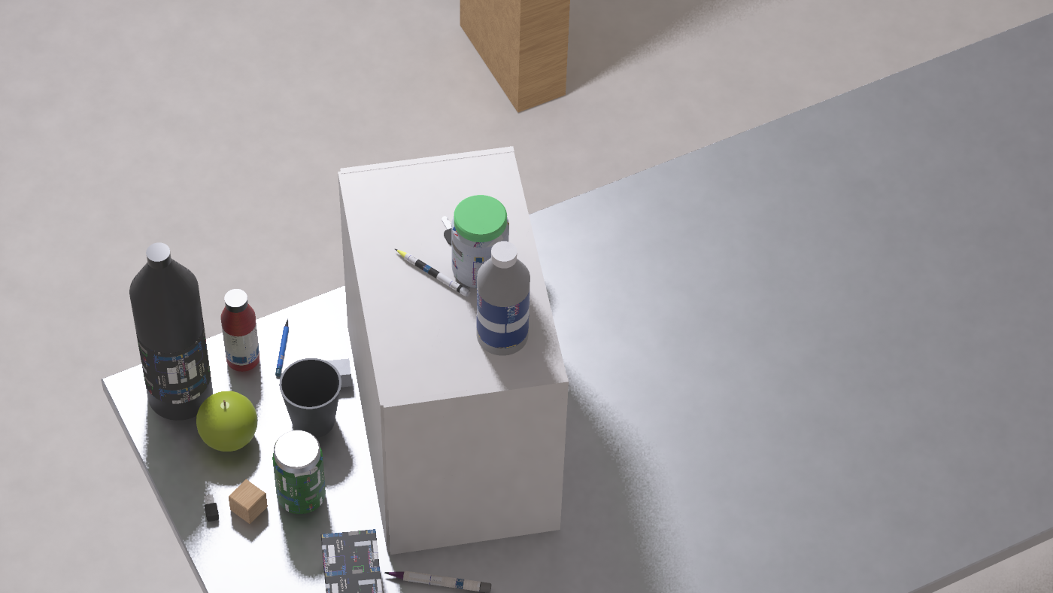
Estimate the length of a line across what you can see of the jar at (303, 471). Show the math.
Physical span ≈ 6.4 cm
Edges: (274, 474), (324, 469)
Apparent span = sqrt((324 - 274)^2 + (474 - 469)^2) = 50 px
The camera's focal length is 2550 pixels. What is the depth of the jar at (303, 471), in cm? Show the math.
Distance = focal length * physical span / apparent span = 2550 * 6.4 / 50 = 326.4 cm
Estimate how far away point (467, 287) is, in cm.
312.6
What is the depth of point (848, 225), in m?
3.627
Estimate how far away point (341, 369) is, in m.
3.425
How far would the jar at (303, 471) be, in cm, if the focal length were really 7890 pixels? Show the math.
Distance = focal length * physical span / apparent span = 7890 * 6.4 / 50 = 1009.9 cm
